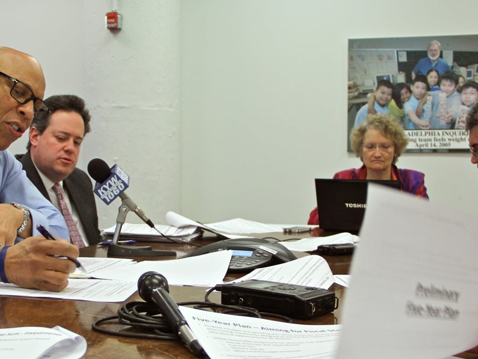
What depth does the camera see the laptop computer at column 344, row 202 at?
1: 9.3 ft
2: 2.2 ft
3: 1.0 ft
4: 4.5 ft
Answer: 1
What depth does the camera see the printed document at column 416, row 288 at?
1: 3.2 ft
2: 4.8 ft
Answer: 1
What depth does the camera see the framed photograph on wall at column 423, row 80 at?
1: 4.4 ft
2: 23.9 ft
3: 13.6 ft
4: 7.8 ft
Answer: 3
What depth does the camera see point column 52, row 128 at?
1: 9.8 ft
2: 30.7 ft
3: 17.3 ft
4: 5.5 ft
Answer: 1
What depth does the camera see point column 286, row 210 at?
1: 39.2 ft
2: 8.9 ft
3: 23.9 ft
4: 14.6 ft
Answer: 4
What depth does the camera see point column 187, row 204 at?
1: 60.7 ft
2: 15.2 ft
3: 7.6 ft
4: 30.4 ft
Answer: 2
